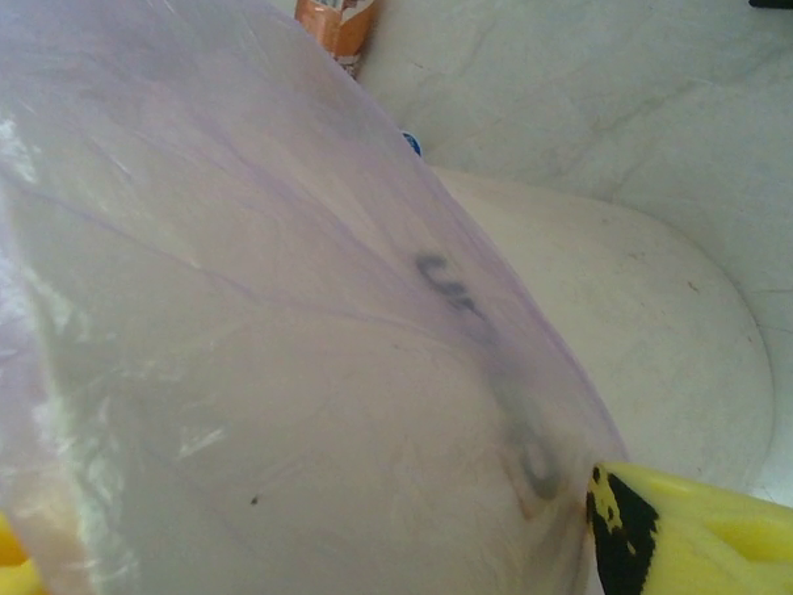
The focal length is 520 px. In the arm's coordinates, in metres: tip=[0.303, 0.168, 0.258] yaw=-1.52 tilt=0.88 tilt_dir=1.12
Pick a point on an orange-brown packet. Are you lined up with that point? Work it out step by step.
Orange-brown packet: at (338, 12)
Going straight down, the gripper lands at: (729, 334)
Error right in the image: about -0.242 m
Error up in the image: about 0.223 m
Image right, in the arm's axes = (cos(yaw), sin(yaw)) = (cos(-1.52), sin(-1.52)) = (0.051, -0.999)
Image up, in the arm's axes = (-sin(yaw), cos(yaw)) = (0.999, 0.051)
Move = error right * image right + error up * image up = -0.242 * (0.051, -0.999) + 0.223 * (0.999, 0.051) = (0.210, 0.253) m
Goal = tip + move = (0.303, 0.168) + (0.210, 0.253) = (0.513, 0.421) m
Distance to move = sqrt(0.210^2 + 0.253^2) = 0.329 m
Lined up (within 0.02 m)? 0.329 >= 0.02, so no
